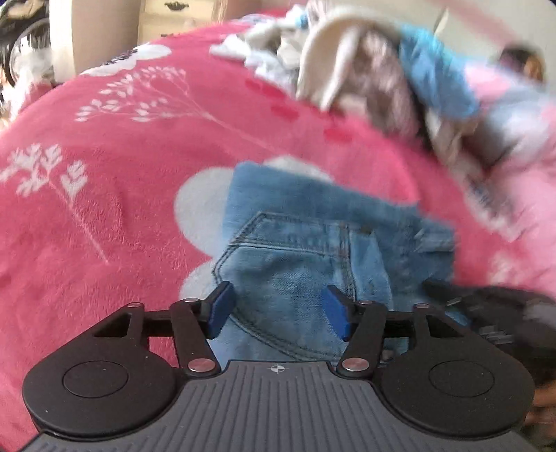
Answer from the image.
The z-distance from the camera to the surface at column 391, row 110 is 37.3 cm.
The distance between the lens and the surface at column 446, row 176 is 39.2 cm.
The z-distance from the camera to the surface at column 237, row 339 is 14.2 cm.
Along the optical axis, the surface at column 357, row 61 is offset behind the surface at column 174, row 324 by 26.4 cm.
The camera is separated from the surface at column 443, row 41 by 82.0 cm.
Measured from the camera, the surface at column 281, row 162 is 28.6 cm away.
